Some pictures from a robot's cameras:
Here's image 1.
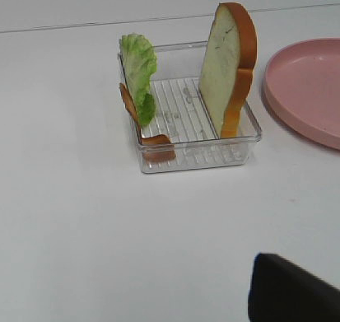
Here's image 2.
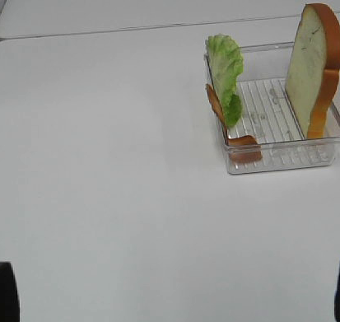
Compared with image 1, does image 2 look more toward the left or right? Left
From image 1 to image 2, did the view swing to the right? No
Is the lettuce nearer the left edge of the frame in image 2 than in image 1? No
